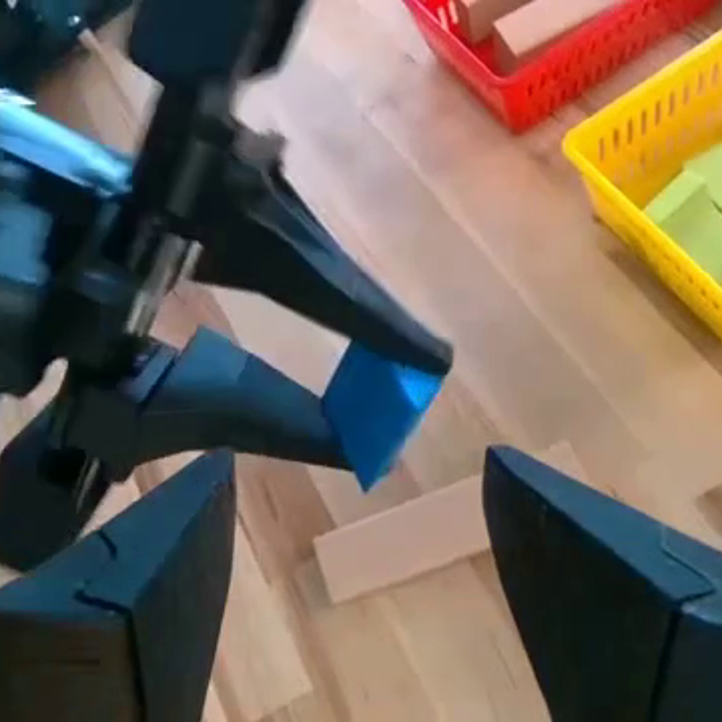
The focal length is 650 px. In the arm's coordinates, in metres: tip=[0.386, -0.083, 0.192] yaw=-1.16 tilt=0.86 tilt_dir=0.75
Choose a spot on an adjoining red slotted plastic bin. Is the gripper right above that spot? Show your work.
Adjoining red slotted plastic bin: at (576, 63)
Spot straight below the gripper: (495, 592)
Gap right in the image ≈ 0.073 m
Gap up in the image ≈ 0.251 m
Image right, in the arm's axes = (cos(yaw), sin(yaw)) = (cos(-1.16), sin(-1.16)) = (0.399, -0.917)
Image up, in the arm's axes = (-sin(yaw), cos(yaw)) = (0.917, 0.399)
Move = gap right × image right + gap up × image up = 0.073 × (0.399, -0.917) + 0.251 × (0.917, 0.399) = (0.259, 0.033) m
Goal = tip + move = (0.386, -0.083) + (0.259, 0.033) = (0.645, -0.050) m
Distance to move = √(0.259² + 0.033²) = 0.261 m
Lined up (within 0.02 m)? 0.261 ≥ 0.02, so no
